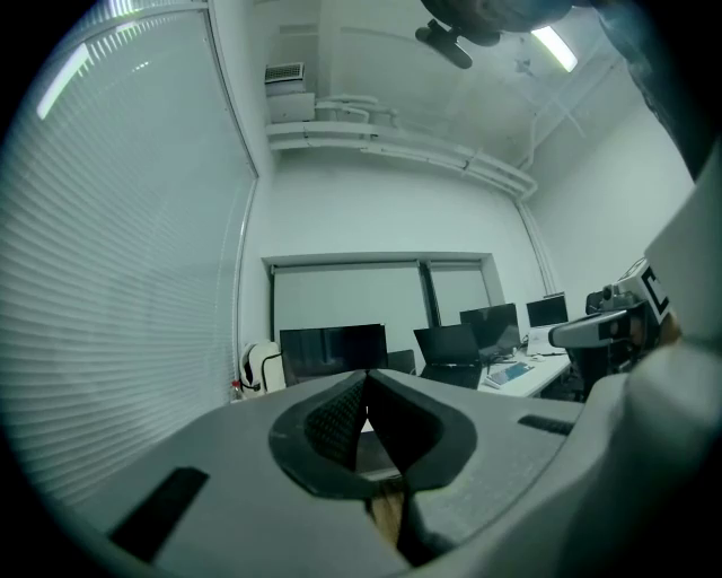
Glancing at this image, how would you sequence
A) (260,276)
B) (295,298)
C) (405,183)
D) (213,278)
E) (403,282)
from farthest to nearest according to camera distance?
(405,183) → (403,282) → (295,298) → (260,276) → (213,278)

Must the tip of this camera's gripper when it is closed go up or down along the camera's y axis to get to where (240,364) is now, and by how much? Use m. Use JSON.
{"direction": "down", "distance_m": 0.335}

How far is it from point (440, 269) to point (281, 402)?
1.80 meters

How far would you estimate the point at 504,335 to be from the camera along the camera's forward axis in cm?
112.8

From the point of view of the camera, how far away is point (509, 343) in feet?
3.73

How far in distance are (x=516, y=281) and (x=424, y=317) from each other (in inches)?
48.78

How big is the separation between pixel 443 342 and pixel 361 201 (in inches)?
53.09

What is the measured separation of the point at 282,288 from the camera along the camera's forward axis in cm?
133.3

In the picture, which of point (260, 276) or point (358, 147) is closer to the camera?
point (260, 276)

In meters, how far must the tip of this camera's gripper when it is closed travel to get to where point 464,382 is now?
0.88

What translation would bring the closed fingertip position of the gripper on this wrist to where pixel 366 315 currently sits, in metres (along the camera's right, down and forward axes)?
(0.030, 0.170, 1.258)

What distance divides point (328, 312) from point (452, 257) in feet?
4.34

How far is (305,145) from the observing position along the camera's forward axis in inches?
49.57

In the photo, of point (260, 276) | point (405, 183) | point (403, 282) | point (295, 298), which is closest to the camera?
point (260, 276)

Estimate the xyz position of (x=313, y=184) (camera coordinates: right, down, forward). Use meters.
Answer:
(-0.468, -1.003, 1.474)

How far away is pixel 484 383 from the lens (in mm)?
816

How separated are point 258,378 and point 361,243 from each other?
1156 mm

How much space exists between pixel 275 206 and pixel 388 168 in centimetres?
127.5

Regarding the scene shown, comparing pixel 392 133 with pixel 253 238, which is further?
pixel 392 133

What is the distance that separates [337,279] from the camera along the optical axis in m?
1.41

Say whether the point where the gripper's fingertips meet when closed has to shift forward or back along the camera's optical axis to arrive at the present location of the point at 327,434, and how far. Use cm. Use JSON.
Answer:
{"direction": "back", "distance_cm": 4.9}

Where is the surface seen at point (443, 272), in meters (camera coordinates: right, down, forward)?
(0.839, -0.157, 1.635)

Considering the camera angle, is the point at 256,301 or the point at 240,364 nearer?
the point at 240,364

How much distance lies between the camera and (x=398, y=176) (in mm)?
1665

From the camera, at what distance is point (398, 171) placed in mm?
1694

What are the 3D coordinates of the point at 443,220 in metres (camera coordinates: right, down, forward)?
(0.838, -0.685, 1.572)

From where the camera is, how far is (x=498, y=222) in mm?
1741
